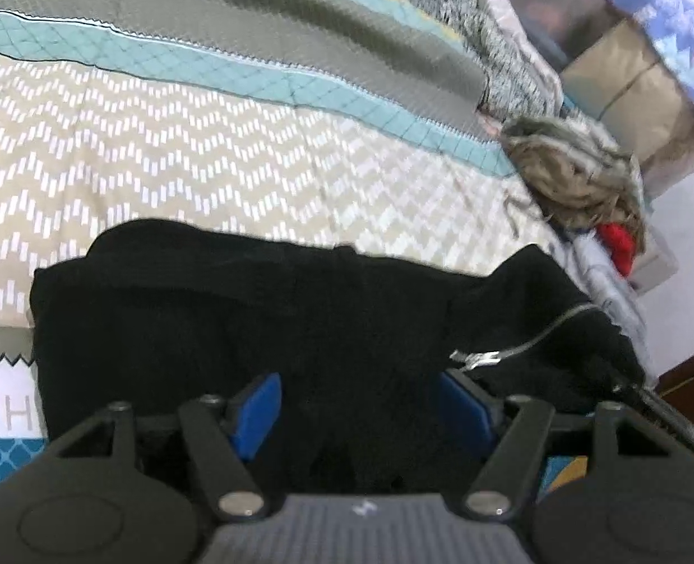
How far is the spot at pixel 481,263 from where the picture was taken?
45.7 cm.
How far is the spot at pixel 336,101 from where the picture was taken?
48.3 cm.
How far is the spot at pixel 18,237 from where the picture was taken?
19.3 cm.
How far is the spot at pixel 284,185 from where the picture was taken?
35.3 cm.
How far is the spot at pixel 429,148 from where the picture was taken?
55.9 cm.
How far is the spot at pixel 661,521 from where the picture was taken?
4.3 cm.
